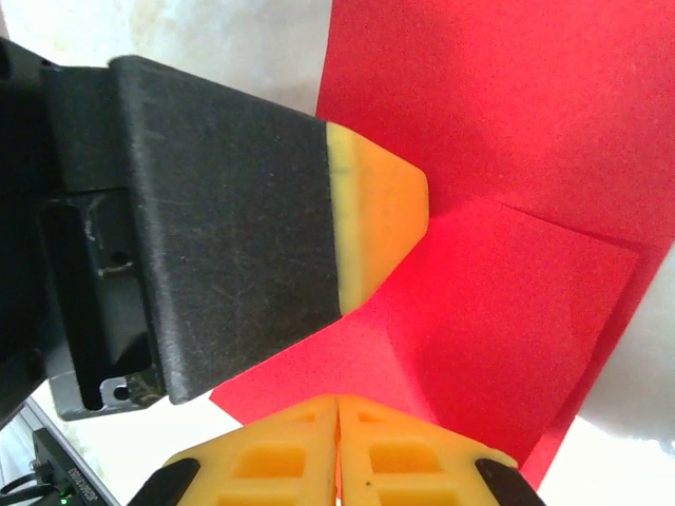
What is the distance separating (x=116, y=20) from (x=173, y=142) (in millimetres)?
171

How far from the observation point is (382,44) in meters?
0.108

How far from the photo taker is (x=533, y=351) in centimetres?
9.8

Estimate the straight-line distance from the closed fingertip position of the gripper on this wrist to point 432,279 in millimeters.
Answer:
42

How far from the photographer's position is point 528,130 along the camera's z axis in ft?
0.296

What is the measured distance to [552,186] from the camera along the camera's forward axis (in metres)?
0.090

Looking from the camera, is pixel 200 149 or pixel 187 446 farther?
pixel 187 446

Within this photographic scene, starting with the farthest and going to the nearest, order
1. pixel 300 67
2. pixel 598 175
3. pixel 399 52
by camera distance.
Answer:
pixel 300 67
pixel 399 52
pixel 598 175

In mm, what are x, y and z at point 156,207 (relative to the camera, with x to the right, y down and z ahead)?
(-26, -7, 59)

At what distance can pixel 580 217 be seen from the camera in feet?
0.286

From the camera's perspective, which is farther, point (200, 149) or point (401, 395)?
point (401, 395)

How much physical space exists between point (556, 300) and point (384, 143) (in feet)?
0.191

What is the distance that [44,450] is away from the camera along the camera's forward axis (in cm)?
35.5

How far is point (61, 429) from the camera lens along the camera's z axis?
0.350 metres

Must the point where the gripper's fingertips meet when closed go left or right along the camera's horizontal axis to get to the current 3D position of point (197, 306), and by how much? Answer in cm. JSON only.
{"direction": "left", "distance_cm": 2.2}

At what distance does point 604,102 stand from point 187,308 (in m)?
0.087

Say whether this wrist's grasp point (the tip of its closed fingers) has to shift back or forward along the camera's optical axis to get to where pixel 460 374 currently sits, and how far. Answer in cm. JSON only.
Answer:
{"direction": "forward", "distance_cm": 1.7}

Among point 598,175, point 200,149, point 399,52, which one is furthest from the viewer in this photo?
point 399,52

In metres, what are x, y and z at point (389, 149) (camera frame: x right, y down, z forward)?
(0.014, -0.029, 0.112)

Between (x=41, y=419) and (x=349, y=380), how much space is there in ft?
1.272

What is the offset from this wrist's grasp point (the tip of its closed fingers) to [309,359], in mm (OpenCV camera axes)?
(-11, 1, 53)

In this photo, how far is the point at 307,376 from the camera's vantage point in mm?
148

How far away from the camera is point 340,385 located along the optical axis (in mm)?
139

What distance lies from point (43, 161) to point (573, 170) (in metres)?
0.097

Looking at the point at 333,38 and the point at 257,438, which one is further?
the point at 333,38

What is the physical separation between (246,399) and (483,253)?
120 millimetres

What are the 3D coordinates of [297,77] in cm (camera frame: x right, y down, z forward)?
(-1.2, -5.5, 12.7)
